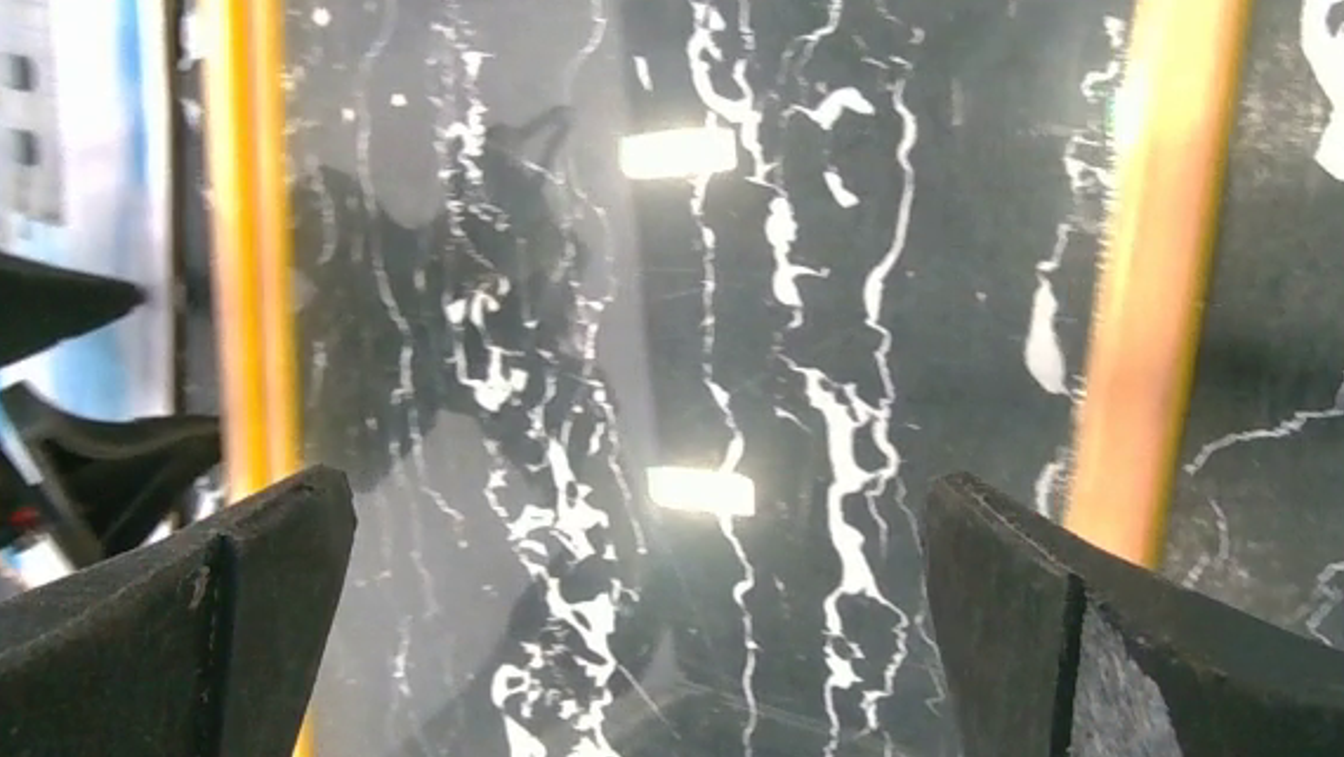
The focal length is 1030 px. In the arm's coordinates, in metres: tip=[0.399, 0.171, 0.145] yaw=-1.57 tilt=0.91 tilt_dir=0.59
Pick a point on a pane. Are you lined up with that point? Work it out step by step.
Pane: at (699, 102)
Going straight down, the gripper lands at: (947, 373)
Offset right in the image ~ -0.073 m
Offset up in the image ~ 0.069 m
Image right, in the arm's axes = (cos(yaw), sin(yaw)) = (cos(-1.57), sin(-1.57)) = (0.001, -1.000)
Image up, in the arm's axes = (-sin(yaw), cos(yaw)) = (1.000, 0.001)
Move = offset right * image right + offset up * image up = -0.073 * (0.001, -1.000) + 0.069 * (1.000, 0.001) = (0.069, 0.073) m
Goal = tip + move = (0.399, 0.171) + (0.069, 0.073) = (0.468, 0.244) m
Distance to move = sqrt(0.069**2 + 0.073**2) = 0.100 m
Lined up (within 0.02 m)? 0.100 >= 0.02, so no
